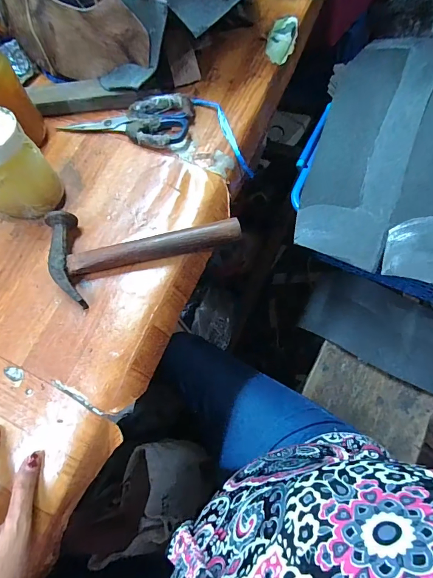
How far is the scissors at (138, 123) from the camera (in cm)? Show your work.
Opposite edges: (66, 131), (180, 93)
Physical size across the line of sight ≈ 15.7 cm
Size in pixels = sqrt((180 - 66)^2 + (131 - 93)^2) = 120 px
Focal length ≈ 380 px
Distance = focal length * physical size / size in pixels = 380 * 15.7 / 120 = 49.7 cm
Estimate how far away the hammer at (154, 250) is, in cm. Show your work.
Opposite edges: (45, 223), (241, 231)
Physical size across the line of sight ≈ 22.4 cm
Size in pixels = sqrt((241 - 45)^2 + (231 - 223)^2) = 196 px
Distance = focal length * physical size / size in pixels = 380 * 22.4 / 196 = 43.4 cm
